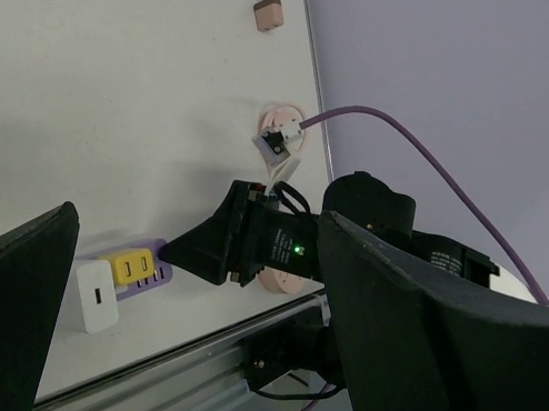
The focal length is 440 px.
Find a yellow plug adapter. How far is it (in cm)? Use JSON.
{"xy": [132, 263], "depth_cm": 38.6}
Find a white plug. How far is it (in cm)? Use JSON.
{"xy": [88, 308], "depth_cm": 33.9}
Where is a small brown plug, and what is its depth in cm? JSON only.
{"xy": [268, 10], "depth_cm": 70.8}
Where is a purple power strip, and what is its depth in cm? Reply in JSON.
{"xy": [162, 274], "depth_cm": 46.5}
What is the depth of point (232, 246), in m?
0.41
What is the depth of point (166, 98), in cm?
54.7
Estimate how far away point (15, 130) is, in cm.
40.1
